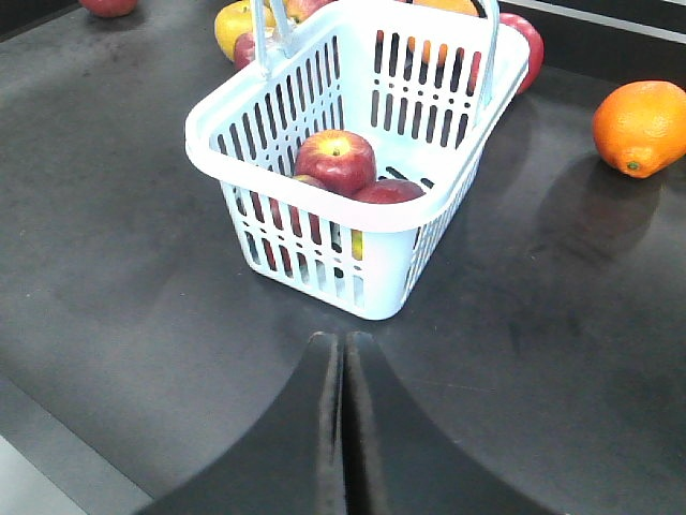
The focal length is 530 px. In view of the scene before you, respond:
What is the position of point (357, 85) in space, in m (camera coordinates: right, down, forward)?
(0.009, -0.171, 0.544)

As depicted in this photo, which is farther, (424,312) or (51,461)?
(424,312)

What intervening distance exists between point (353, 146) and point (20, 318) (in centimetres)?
31.6

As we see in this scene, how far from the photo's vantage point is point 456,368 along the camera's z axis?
16.16 inches

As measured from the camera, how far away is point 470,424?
0.381 metres

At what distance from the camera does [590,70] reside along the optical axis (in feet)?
2.246

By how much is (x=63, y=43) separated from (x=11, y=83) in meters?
0.112

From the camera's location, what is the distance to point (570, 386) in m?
0.401

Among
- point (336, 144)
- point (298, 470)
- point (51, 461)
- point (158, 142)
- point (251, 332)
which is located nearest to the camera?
point (298, 470)

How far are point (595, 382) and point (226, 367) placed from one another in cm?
27.9

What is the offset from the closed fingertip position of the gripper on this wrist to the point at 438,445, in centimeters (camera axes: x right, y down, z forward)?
(1.3, -0.3, -4.5)

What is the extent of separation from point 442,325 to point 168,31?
628 millimetres

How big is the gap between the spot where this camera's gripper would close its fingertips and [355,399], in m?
0.030

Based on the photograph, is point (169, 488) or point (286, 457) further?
point (169, 488)

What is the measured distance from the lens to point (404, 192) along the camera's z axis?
0.435 m

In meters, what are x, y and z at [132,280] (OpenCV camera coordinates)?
(-0.191, 0.026, 0.470)

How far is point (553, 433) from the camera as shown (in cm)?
37.7

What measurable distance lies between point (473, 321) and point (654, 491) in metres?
0.163

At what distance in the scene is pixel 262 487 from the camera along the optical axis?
0.063 m

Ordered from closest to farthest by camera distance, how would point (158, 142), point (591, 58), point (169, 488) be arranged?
point (169, 488) → point (158, 142) → point (591, 58)

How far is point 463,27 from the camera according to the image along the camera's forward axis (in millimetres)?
465

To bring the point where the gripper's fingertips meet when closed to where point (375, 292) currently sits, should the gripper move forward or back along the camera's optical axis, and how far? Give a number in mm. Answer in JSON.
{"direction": "forward", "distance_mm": 277}

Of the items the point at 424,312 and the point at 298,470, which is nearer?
the point at 298,470

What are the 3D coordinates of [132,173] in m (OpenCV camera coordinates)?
(-0.232, -0.084, 0.569)

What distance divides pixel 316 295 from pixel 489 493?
0.380 metres

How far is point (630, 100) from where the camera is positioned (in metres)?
0.519

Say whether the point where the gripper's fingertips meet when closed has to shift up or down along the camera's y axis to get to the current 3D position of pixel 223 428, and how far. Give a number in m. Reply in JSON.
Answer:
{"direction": "down", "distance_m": 0.096}
